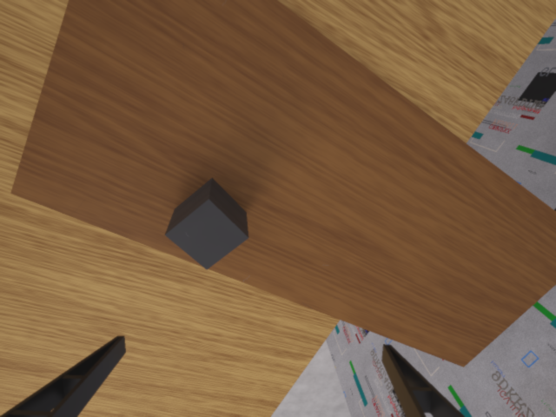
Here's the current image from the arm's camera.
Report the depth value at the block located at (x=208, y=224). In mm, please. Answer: 213 mm
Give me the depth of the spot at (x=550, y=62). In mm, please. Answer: 582 mm
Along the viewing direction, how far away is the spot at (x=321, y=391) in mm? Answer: 1431 mm
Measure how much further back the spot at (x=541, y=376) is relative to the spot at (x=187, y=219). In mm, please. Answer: 223 mm
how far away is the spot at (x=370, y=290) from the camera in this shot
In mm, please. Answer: 316 mm
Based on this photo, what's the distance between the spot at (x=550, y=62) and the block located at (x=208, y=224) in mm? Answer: 730 mm
